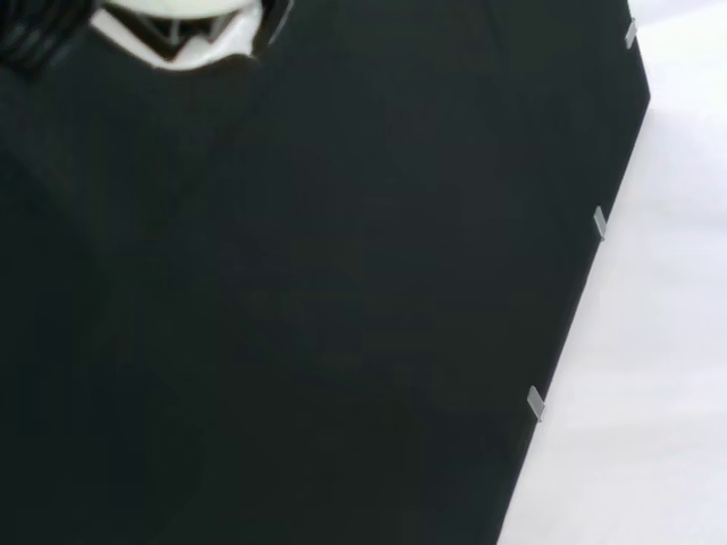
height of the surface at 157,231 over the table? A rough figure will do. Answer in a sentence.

Its height is 0 mm.

